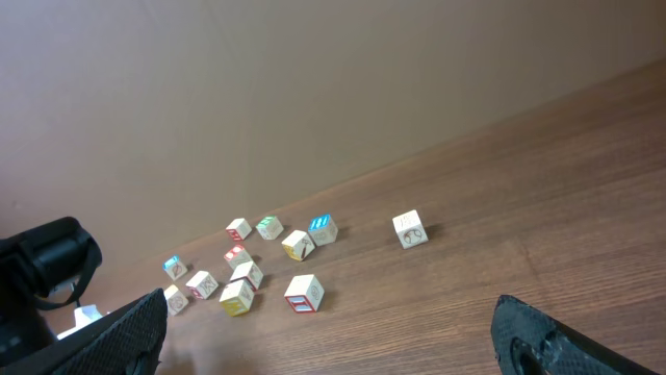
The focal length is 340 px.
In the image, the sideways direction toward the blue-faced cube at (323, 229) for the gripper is left.
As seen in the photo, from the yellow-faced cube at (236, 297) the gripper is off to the right.
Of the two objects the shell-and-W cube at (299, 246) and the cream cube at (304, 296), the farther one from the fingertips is the shell-and-W cube.
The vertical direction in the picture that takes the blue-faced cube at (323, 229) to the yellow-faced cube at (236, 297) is down.
